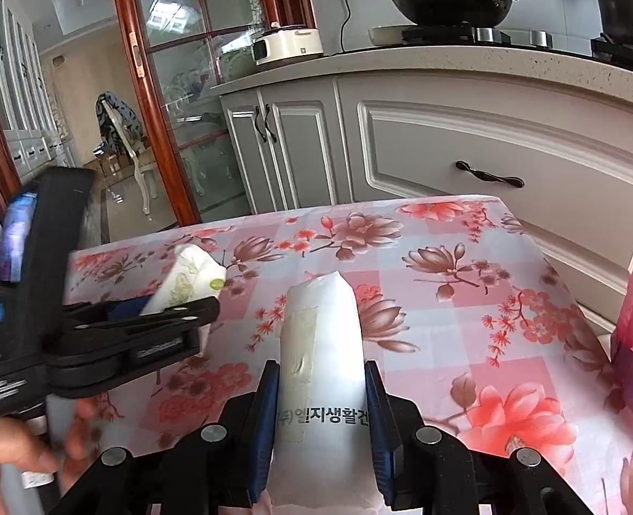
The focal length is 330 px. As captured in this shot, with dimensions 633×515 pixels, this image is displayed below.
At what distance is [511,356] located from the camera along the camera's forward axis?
19.3 centimetres

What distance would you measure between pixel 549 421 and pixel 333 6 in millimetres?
1658

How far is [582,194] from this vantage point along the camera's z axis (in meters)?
0.357

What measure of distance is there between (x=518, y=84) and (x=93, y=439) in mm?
627

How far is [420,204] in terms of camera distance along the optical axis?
0.397 meters

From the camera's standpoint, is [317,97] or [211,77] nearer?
[317,97]

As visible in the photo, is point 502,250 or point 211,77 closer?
point 502,250

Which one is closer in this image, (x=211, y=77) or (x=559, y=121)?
(x=559, y=121)

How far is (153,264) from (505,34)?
0.922 metres

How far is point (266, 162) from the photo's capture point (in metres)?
1.170

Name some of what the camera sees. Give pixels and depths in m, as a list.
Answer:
- small white machine (288,45): 1.138 m
- table (479,312): 0.233 m

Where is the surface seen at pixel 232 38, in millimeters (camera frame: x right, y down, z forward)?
(-409, -1090, 1343)

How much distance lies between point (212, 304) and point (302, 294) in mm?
118

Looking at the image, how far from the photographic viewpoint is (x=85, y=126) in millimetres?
4278

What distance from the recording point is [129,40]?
1.020 m

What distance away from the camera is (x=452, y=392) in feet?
0.597

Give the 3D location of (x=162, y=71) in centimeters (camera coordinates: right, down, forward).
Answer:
(-68.9, -85.6, 121.7)

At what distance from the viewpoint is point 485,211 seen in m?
0.363
